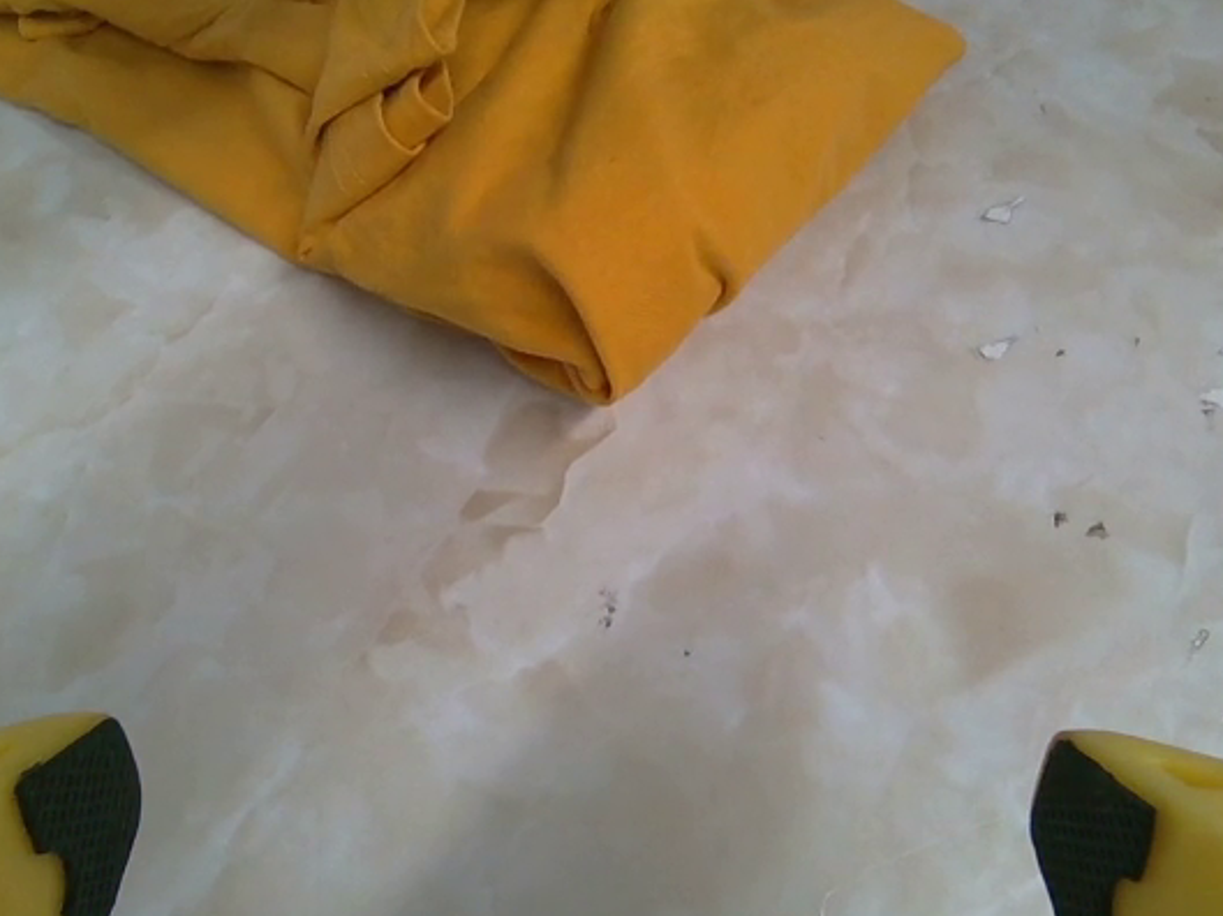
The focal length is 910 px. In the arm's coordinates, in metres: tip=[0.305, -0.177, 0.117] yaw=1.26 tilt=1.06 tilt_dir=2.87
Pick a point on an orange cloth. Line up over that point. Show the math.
Orange cloth: pixel (549, 128)
Going straight down, the gripper lands at: (622, 907)
Error right in the picture ≈ -0.013 m
Error up in the picture ≈ 0.178 m
Picture right, in the arm's axes = (cos(yaw), sin(yaw)) = (cos(1.26), sin(1.26)) = (0.306, 0.952)
Picture up, in the arm's axes = (-sin(yaw), cos(yaw)) = (-0.952, 0.306)
Move = error right × picture right + error up × picture up = -0.013 × (0.306, 0.952) + 0.178 × (-0.952, 0.306) = (-0.173, 0.042) m
Target = tip + move = (0.305, -0.177) + (-0.173, 0.042) = (0.132, -0.135) m
Length of the move = √((-0.173)² + 0.042²) = 0.178 m
Already lined up (within 0.02 m)? 0.178 ≥ 0.02, so no
